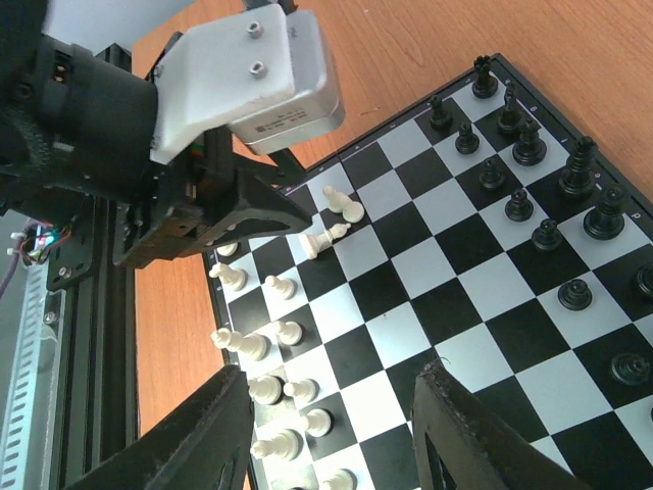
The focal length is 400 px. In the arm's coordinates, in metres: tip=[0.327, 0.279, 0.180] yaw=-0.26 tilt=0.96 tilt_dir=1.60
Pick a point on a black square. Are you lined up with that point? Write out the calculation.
Black square: at (467, 244)
Spot straight below the gripper: (437, 417)
Offset right in the image ≈ 0.031 m
Offset up in the image ≈ 0.099 m
Image right, in the arm's axes = (cos(yaw), sin(yaw)) = (cos(-0.26), sin(-0.26)) = (0.966, -0.257)
Image up, in the arm's axes = (-sin(yaw), cos(yaw)) = (0.257, 0.966)
Move = offset right × image right + offset up × image up = 0.031 × (0.966, -0.257) + 0.099 × (0.257, 0.966) = (0.055, 0.088) m
New position = tip + move = (0.327, 0.279) + (0.055, 0.088) = (0.382, 0.367) m
Distance to move = √(0.055² + 0.088²) = 0.104 m
Lined up (within 0.02 m)? 0.104 ≥ 0.02, so no
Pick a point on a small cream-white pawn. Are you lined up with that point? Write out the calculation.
Small cream-white pawn: at (252, 346)
Spot straight below the gripper: (437, 417)
Offset right in the image ≈ -0.117 m
Offset up in the image ≈ 0.046 m
Image right, in the arm's axes = (cos(yaw), sin(yaw)) = (cos(-0.26), sin(-0.26)) = (0.966, -0.257)
Image up, in the arm's axes = (-sin(yaw), cos(yaw)) = (0.257, 0.966)
Move = offset right × image right + offset up × image up = -0.117 × (0.966, -0.257) + 0.046 × (0.257, 0.966) = (-0.101, 0.075) m
New position = tip + move = (0.327, 0.279) + (-0.101, 0.075) = (0.226, 0.354) m
Distance to move = √((-0.101)² + 0.075²) = 0.126 m
Lined up (within 0.02 m)? 0.126 ≥ 0.02, so no
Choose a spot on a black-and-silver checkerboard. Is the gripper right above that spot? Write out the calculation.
Black-and-silver checkerboard: at (436, 276)
Spot straight below the gripper: (437, 417)
Offset right in the image ≈ 0.008 m
Offset up in the image ≈ 0.082 m
Image right, in the arm's axes = (cos(yaw), sin(yaw)) = (cos(-0.26), sin(-0.26)) = (0.966, -0.257)
Image up, in the arm's axes = (-sin(yaw), cos(yaw)) = (0.257, 0.966)
Move = offset right × image right + offset up × image up = 0.008 × (0.966, -0.257) + 0.082 × (0.257, 0.966) = (0.029, 0.077) m
New position = tip + move = (0.327, 0.279) + (0.029, 0.077) = (0.356, 0.356) m
Distance to move = √(0.029² + 0.077²) = 0.082 m
Lined up (within 0.02 m)? 0.082 ≥ 0.02, so no
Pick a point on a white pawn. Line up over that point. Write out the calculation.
White pawn: at (289, 332)
Spot straight below the gripper: (437, 417)
Offset right in the image ≈ -0.089 m
Offset up in the image ≈ 0.053 m
Image right, in the arm's axes = (cos(yaw), sin(yaw)) = (cos(-0.26), sin(-0.26)) = (0.966, -0.257)
Image up, in the arm's axes = (-sin(yaw), cos(yaw)) = (0.257, 0.966)
Move = offset right × image right + offset up × image up = -0.089 × (0.966, -0.257) + 0.053 × (0.257, 0.966) = (-0.072, 0.074) m
New position = tip + move = (0.327, 0.279) + (-0.072, 0.074) = (0.255, 0.353) m
Distance to move = √((-0.072)² + 0.074²) = 0.103 m
Lined up already (within 0.02 m)? 0.103 ≥ 0.02, so no
